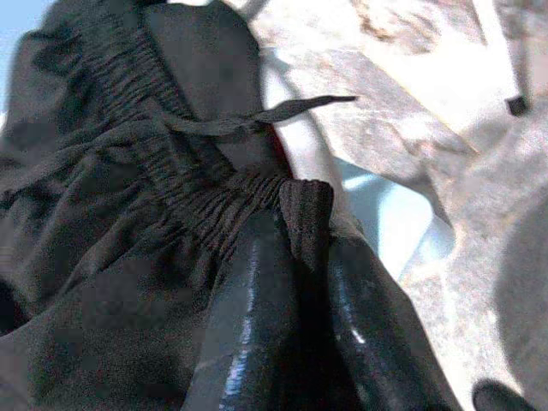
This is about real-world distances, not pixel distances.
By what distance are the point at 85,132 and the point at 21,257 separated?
0.050 meters

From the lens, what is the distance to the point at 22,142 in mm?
135

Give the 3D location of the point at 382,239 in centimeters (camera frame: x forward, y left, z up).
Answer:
(40.6, -12.3, -3.8)

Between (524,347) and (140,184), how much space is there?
25.80 inches

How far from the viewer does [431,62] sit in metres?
0.714

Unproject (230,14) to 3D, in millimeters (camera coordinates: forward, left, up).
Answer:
(120, 16, 67)

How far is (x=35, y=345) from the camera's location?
94 mm

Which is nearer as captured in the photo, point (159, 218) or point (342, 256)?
point (342, 256)

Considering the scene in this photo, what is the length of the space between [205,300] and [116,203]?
49 millimetres

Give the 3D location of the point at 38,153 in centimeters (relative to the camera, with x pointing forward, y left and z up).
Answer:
(13.3, 9.2, 2.0)

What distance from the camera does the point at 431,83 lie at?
0.704m

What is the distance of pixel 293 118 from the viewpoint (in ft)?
0.330

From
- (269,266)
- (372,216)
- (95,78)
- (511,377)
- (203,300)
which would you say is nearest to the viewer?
(269,266)

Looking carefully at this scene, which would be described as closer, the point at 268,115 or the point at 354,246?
the point at 354,246

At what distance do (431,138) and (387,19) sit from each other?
1.015 feet

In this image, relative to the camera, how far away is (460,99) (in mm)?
674

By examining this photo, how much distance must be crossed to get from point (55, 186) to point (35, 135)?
0.026 meters

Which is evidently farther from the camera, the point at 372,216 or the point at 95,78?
the point at 372,216

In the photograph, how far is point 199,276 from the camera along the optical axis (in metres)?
0.101

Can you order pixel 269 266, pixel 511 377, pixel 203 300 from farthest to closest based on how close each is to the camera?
pixel 511 377, pixel 203 300, pixel 269 266

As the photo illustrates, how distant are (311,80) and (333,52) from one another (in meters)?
0.081

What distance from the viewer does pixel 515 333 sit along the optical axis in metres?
0.557

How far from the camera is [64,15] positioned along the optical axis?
0.131m
